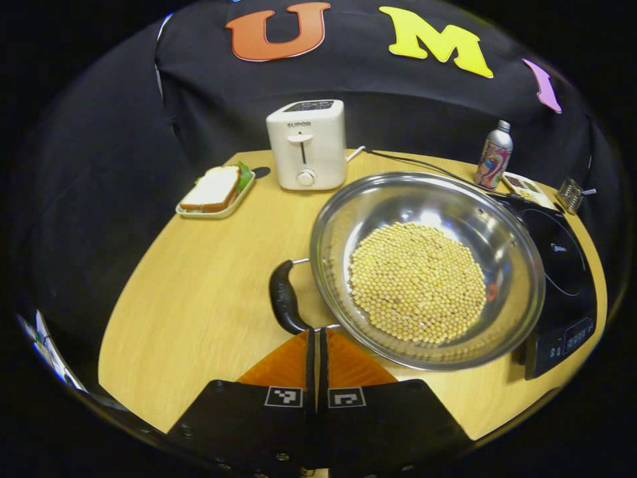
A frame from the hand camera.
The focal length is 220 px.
### pixel [177, 227] further than 70 cm from cam
Write 1 for yes and 0 for no.
0

### Please tell me the depth of pixel [267, 352] as seen from the camera. Measure in centimeters.
18.1

### Find the depth of pixel [177, 151]. Measure in centimeters.
51.4

### For pixel [329, 315] and pixel [345, 326], which is farther from the camera?
pixel [329, 315]

### Can you measure pixel [345, 326] to pixel [148, 186]? Measure in centimeters.
67.2

